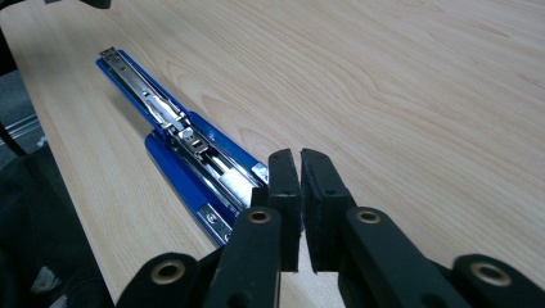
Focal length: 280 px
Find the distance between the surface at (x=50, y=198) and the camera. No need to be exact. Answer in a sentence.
The z-distance from the camera to the surface at (x=50, y=198) is 269 millimetres.

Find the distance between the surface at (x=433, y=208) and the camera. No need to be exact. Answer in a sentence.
The z-distance from the camera to the surface at (x=433, y=208) is 180 millimetres.

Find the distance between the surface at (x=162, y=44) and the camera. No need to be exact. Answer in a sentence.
The z-distance from the camera to the surface at (x=162, y=44) is 312 millimetres.

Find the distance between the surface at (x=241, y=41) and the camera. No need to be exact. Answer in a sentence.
The z-distance from the camera to the surface at (x=241, y=41) is 306 millimetres.

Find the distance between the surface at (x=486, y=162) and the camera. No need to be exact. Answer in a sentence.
The z-distance from the camera to the surface at (x=486, y=162) is 198 millimetres.

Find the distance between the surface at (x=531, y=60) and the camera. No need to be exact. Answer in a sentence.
The z-distance from the camera to the surface at (x=531, y=60) is 259 millimetres.

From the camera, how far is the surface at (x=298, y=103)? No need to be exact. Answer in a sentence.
From the viewpoint of this photo, the surface at (x=298, y=103) is 244 millimetres away.

